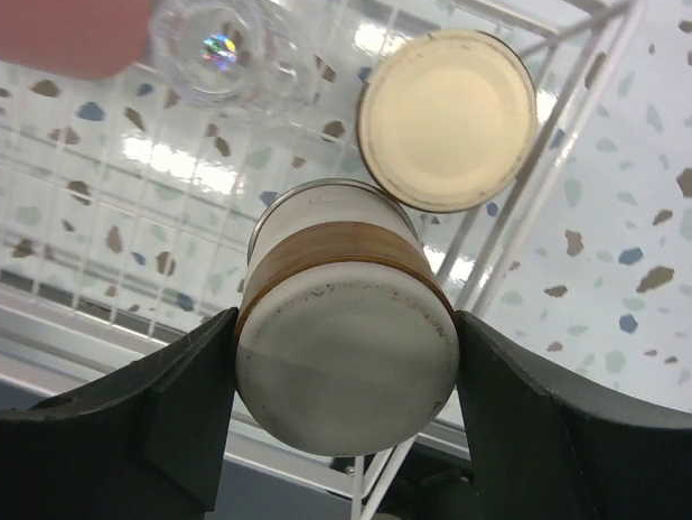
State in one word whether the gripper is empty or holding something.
Holding

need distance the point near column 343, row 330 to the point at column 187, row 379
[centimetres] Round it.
Close to 4 cm.

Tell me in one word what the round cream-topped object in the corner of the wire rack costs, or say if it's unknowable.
Unknowable

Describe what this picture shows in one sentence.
A dark two-fingered gripper holds a white cylindrical object with a brown band above a white wire rack on a speckled surface, with a cream-topped round object, a clear item and a pinkish item nearby.

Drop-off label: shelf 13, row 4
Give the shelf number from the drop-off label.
Shelf 13

